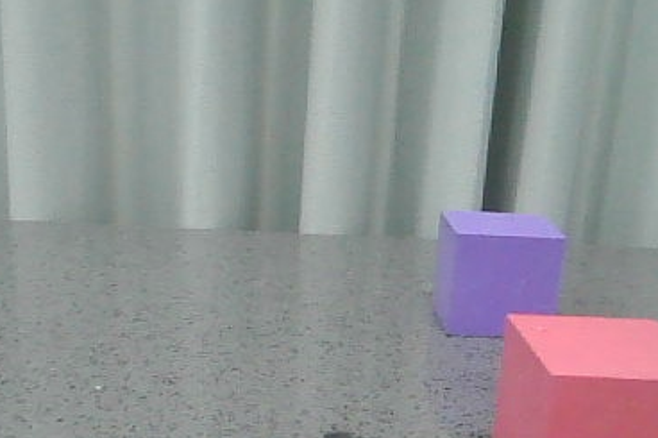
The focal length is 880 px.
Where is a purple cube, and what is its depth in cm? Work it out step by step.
Location: (499, 260)
Edge pixels: (496, 335), (503, 214)
Size in the image = √((503 − 496)² + (335 − 214)²) = 121 px
Physical size ≈ 7.1 cm
Distance = focal length × physical size ÷ size in the image = 880 × 7.1 ÷ 121 = 51.6 cm
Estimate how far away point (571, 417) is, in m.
0.296
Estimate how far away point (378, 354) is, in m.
0.459
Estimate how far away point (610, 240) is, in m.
0.729
